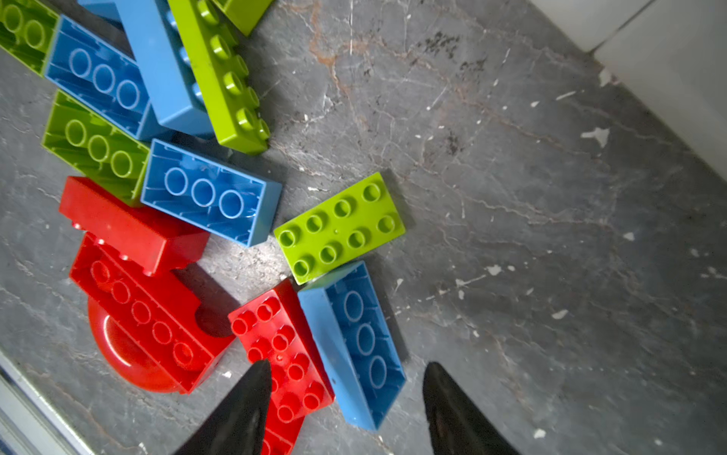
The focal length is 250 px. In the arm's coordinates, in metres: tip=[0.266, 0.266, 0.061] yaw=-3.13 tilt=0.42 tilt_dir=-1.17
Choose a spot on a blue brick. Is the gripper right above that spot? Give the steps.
Blue brick: pixel (339, 302)
Where the gripper would land: (354, 340)
Gap right in the picture ≈ -0.007 m
Gap up in the picture ≈ 0.016 m
Picture right, in the arm's axes = (cos(yaw), sin(yaw)) = (cos(-3.13), sin(-3.13)) = (-1.000, -0.012)
Picture up, in the arm's axes = (-sin(yaw), cos(yaw)) = (0.012, -1.000)
Move = gap right · picture right + gap up · picture up = -0.007 · (-1.000, -0.012) + 0.016 · (0.012, -1.000) = (0.007, -0.016) m
Target = tip + move = (0.266, 0.266) + (0.007, -0.016) = (0.273, 0.250) m
Length of the move = √(0.007² + (-0.016)²) = 0.017 m
Lined up (within 0.02 m)? 0.017 < 0.02, so yes
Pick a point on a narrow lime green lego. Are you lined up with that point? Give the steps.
Narrow lime green lego: pixel (352, 223)
Where the gripper would land: (354, 340)
Gap right in the picture ≈ -0.003 m
Gap up in the picture ≈ 0.050 m
Picture right, in the arm's axes = (cos(yaw), sin(yaw)) = (cos(-3.13), sin(-3.13)) = (-1.000, -0.012)
Picture up, in the arm's axes = (-sin(yaw), cos(yaw)) = (0.012, -1.000)
Move = gap right · picture right + gap up · picture up = -0.003 · (-1.000, -0.012) + 0.050 · (0.012, -1.000) = (0.004, -0.050) m
Target = tip + move = (0.266, 0.266) + (0.004, -0.050) = (0.270, 0.216) m
Length of the move = √(0.004² + (-0.050)²) = 0.050 m
Lined up (within 0.02 m)? 0.050 ≥ 0.02, so no
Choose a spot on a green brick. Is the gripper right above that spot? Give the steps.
Green brick: pixel (81, 138)
Where the gripper would land: (354, 340)
Gap right in the picture ≈ -0.154 m
Gap up in the picture ≈ 0.093 m
Picture right, in the arm's axes = (cos(yaw), sin(yaw)) = (cos(-3.13), sin(-3.13)) = (-1.000, -0.012)
Picture up, in the arm's axes = (-sin(yaw), cos(yaw)) = (0.012, -1.000)
Move = gap right · picture right + gap up · picture up = -0.154 · (-1.000, -0.012) + 0.093 · (0.012, -1.000) = (0.155, -0.091) m
Target = tip + move = (0.266, 0.266) + (0.155, -0.091) = (0.421, 0.175) m
Length of the move = √(0.155² + (-0.091)²) = 0.180 m
Lined up (within 0.02 m)? 0.180 ≥ 0.02, so no
